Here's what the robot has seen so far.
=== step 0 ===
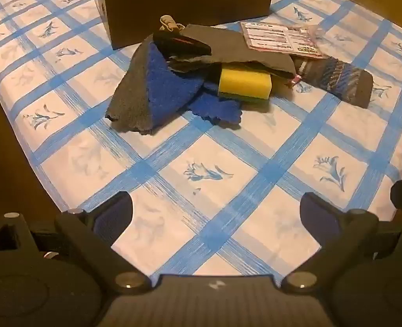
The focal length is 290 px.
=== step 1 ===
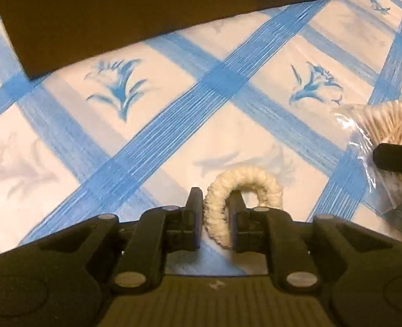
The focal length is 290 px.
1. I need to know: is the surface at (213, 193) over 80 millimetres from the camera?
Yes.
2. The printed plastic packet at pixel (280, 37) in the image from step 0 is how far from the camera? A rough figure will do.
That's 460 millimetres.
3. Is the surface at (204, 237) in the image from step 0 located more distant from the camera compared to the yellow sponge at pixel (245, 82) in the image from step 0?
No.
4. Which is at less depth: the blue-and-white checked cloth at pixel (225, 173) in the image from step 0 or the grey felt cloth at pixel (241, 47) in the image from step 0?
That would be the blue-and-white checked cloth.
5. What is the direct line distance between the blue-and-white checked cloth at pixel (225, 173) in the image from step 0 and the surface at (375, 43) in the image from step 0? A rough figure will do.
Somewhere around 484 millimetres.
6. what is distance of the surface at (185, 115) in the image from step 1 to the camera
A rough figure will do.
It's 195 millimetres away.
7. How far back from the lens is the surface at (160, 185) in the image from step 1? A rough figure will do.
Looks like 174 millimetres.
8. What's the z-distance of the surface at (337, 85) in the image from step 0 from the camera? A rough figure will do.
It's roughly 420 millimetres from the lens.
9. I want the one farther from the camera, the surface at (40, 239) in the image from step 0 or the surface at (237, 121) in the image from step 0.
The surface at (237, 121) in the image from step 0 is farther.
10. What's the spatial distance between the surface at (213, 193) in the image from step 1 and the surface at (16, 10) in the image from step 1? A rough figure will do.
It comes to 163 millimetres.
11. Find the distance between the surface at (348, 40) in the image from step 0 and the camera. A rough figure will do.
527 millimetres.
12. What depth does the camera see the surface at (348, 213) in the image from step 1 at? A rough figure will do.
I'd say 177 millimetres.
